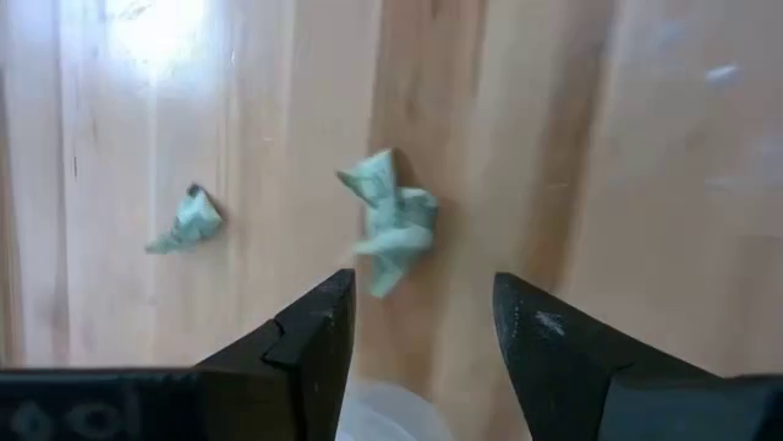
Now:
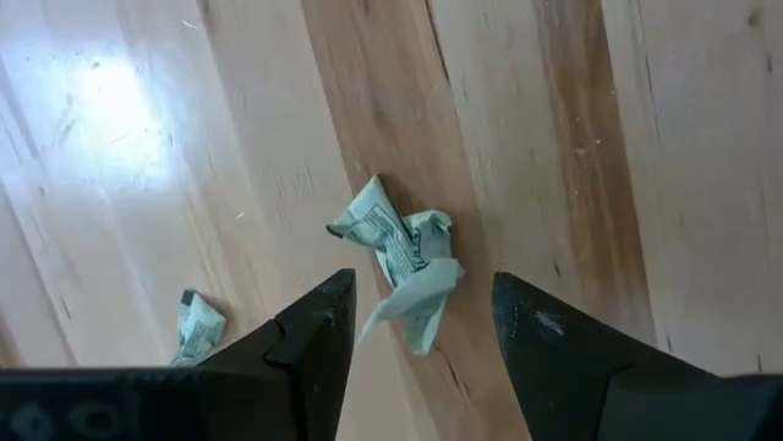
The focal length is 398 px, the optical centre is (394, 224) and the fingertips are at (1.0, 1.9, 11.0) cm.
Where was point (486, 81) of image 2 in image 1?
[503, 108]
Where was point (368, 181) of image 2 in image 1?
[384, 150]
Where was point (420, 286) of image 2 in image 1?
[395, 241]
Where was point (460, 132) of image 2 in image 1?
[468, 139]
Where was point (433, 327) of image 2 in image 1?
[393, 278]
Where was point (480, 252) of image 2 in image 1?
[450, 235]
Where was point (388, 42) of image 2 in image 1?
[440, 48]
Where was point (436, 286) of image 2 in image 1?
[408, 246]
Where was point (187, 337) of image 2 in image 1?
[183, 223]
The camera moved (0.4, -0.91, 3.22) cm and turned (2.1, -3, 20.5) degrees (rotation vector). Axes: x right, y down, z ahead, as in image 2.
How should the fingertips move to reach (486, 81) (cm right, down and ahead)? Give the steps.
Match in image 1: (503, 108)
Lens distortion: small
Without the rotation = (503, 108) rotated by (-2.1, 3, -20.5) degrees = (479, 88)
Shift in x = 479 - 486 = -7 px, too small to triangulate
Depth ~ 12.7 cm
Right of the camera = (x - centre x) * depth / focal length = (486 - 394) * 12.7 / 398 = 2.9 cm
Down from the camera = (y - centre y) * depth / focal length = (81 - 224) * 12.7 / 398 = -4.6 cm
Offset = (right, down, depth) - fingertips = (2.9, -4.6, 12.7) - (1.0, 1.9, 11.0) = (1.9, -6.5, 1.7) cm
Would closing now pinch that exact spot? no
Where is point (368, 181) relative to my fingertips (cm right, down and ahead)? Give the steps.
Match in image 1: (384, 150)
Lens distortion: small
Without the rotation = (384, 150) rotated by (-2.1, 3, -20.5) degrees = (382, 169)
Shift in x = 382 - 368 = 14 px
Pixels from centre = 382 - 394 = -12 px
Depth = (focal length * move right - pixels from centre * move ahead) / shift = (398 * 0.4 - (-12) * 3.22) / 14 = (159.2 - (-38.64)) / 14 = 197.84 / 14 = 14.1 cm
Right of the camera = (x - centre x) * depth / focal length = (368 - 394) * 14.1 / 398 = -0.9 cm
Down from the camera = (y - centre y) * depth / focal length = (181 - 224) * 14.1 / 398 = -1.5 cm
Offset = (right, down, depth) - fingertips = (-0.9, -1.5, 14.1) - (1.0, 1.9, 11.0) = (-1.9, -3.4, 3.1) cm
Would closing now pinch that exact spot? no
